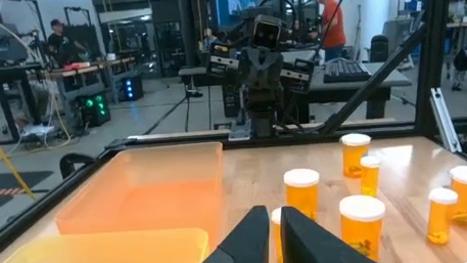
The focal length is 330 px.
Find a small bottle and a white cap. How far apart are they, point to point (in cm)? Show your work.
Small bottle: at (442, 196), depth ~ 35.6 cm
White cap: at (361, 208), depth ~ 33.9 cm
Gap across the image ~ 9.6 cm
Depth gap = 35.6 - 33.9 = 1.7 cm
Straight-line distance = sqrt(gap across the image**2 + depth gap**2) = sqrt(9.6**2 + 1.7**2) = 9.7 cm
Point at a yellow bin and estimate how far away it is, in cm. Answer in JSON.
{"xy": [145, 259], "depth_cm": 33.8}
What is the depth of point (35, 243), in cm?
32.6
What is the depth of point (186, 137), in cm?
81.6
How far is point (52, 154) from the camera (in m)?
3.675
